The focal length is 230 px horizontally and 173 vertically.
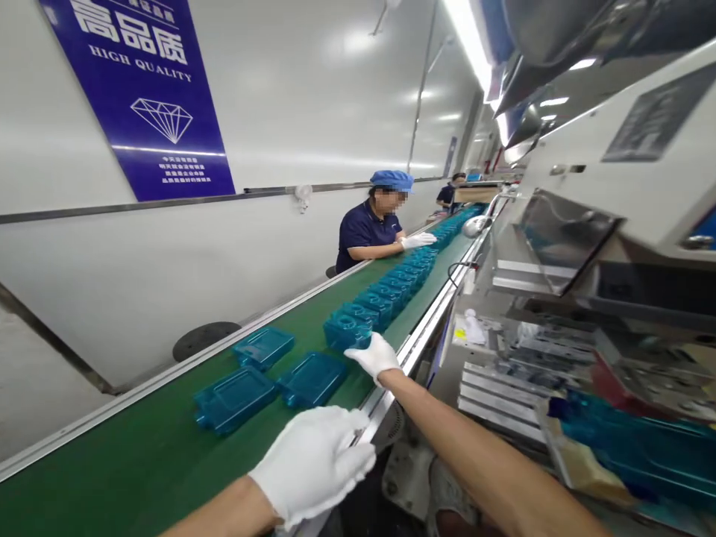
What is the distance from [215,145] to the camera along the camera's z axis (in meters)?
1.08

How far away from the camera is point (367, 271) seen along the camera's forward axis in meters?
1.11

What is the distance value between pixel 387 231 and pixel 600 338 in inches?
46.42

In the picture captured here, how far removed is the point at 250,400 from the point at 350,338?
0.23 meters

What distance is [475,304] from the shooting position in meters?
0.76

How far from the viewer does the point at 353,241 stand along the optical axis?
122.4 centimetres

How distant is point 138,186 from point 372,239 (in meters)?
1.14

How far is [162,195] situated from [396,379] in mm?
1352

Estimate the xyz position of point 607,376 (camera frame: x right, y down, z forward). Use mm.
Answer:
(284, 165, 314)

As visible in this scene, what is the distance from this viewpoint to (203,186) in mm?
1111

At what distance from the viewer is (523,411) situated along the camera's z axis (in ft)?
1.33

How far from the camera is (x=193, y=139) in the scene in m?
0.99

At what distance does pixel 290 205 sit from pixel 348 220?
869 mm

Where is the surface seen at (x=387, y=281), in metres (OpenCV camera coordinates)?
(0.086, 0.054, 0.754)

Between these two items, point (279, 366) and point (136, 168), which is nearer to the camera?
point (279, 366)

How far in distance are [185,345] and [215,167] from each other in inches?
49.75

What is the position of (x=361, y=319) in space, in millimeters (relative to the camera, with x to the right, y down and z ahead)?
(4, 158, 550)

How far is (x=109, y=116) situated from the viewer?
728 millimetres

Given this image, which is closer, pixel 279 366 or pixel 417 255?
pixel 279 366

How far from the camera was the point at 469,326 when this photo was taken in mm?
617
